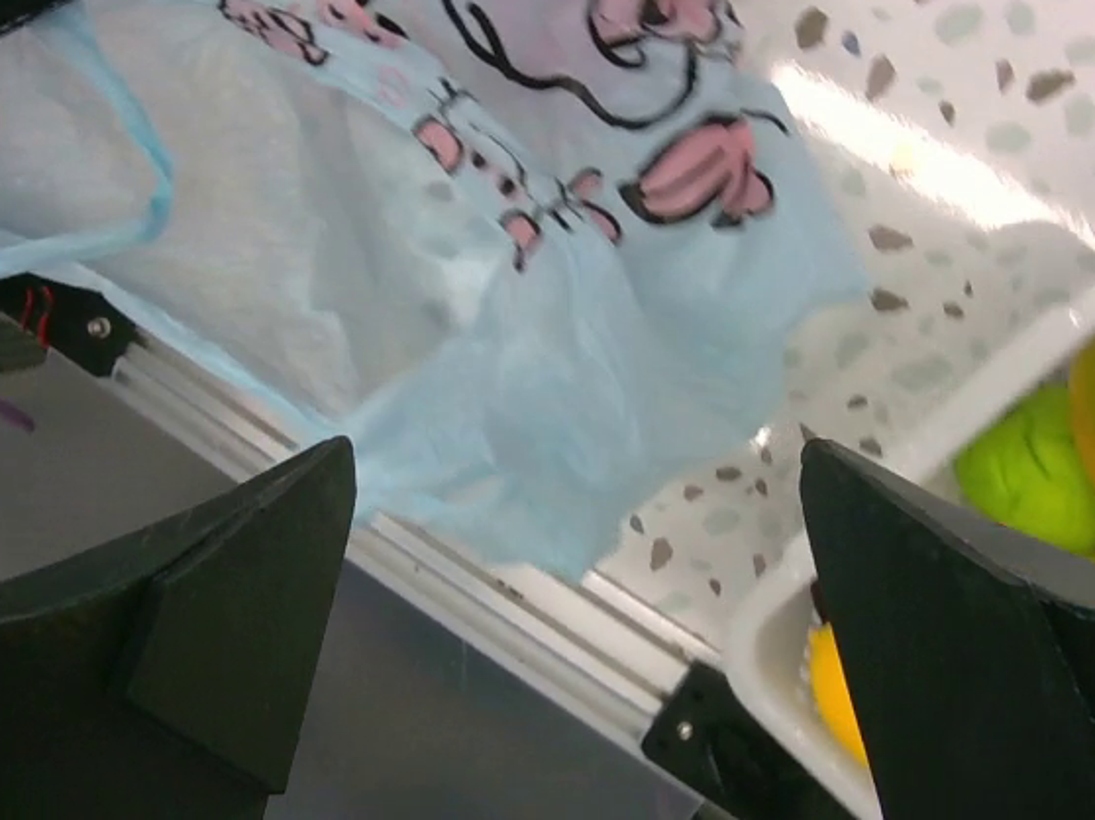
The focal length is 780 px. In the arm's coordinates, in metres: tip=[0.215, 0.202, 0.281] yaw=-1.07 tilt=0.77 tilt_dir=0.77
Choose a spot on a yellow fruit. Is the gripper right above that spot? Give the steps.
Yellow fruit: pixel (834, 720)
Going straight down, the gripper lands at: (655, 374)
Offset right in the image ≈ 0.068 m
Offset up in the image ≈ -0.156 m
Image right, in the arm's axes = (cos(yaw), sin(yaw)) = (cos(-1.07), sin(-1.07)) = (0.480, -0.877)
Image up, in the arm's axes = (-sin(yaw), cos(yaw)) = (0.877, 0.480)
Move = offset right × image right + offset up × image up = 0.068 × (0.480, -0.877) + (-0.156) × (0.877, 0.480) = (-0.104, -0.135) m
New position = tip + move = (0.215, 0.202) + (-0.104, -0.135) = (0.111, 0.067) m
Distance to move = √((-0.104)² + (-0.135)²) = 0.170 m
Lined up (within 0.02 m)? 0.170 ≥ 0.02, so no
